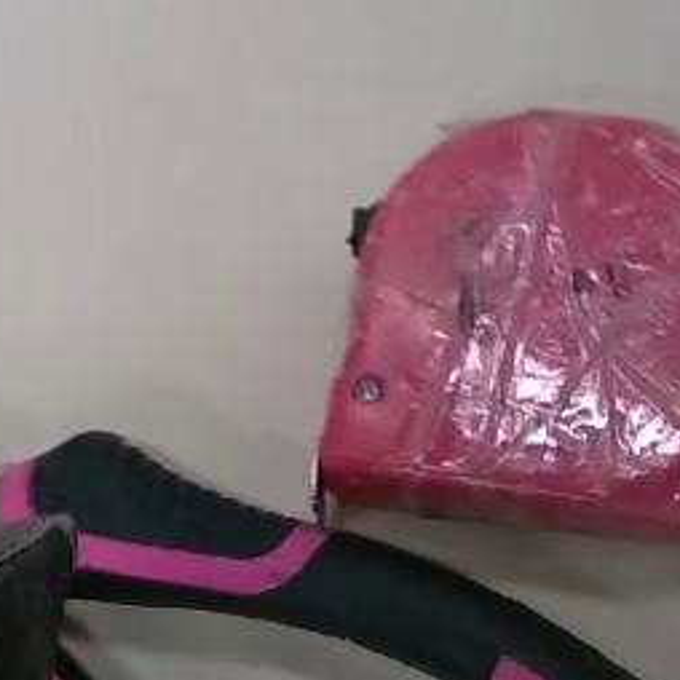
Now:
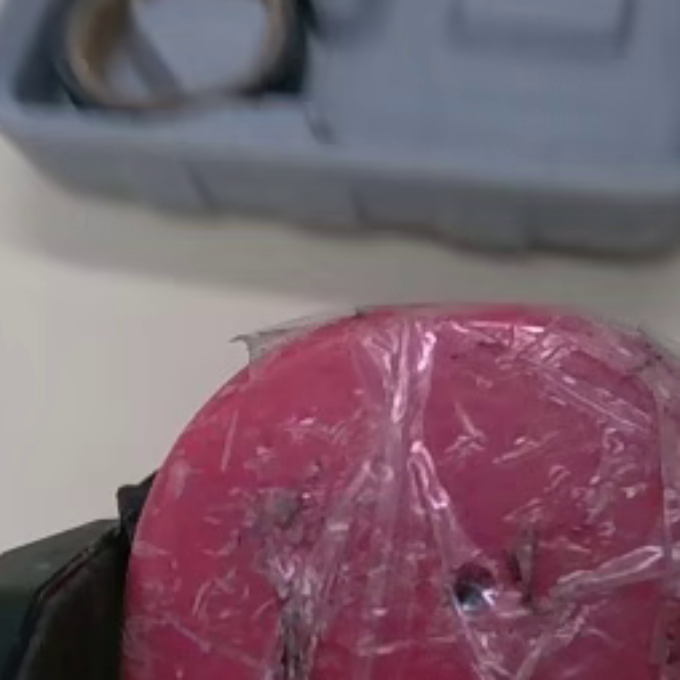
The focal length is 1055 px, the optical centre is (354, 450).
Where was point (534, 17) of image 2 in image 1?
out of view
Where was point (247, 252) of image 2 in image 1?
out of view
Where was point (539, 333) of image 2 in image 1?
moved
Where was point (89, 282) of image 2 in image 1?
out of view
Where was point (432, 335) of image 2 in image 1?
moved
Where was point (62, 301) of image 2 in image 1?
out of view
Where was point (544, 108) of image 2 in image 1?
out of view
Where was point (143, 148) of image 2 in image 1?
out of view
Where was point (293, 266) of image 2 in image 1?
out of view
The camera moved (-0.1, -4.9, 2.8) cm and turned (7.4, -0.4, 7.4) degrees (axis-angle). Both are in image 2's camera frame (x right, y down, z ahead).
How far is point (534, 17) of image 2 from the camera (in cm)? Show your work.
Same point in image 1: out of view, so can't triangulate
Depth by eye ~ 16.9 cm
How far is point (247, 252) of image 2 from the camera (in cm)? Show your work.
Same point in image 1: out of view, so can't triangulate
Depth by eye ~ 16.7 cm
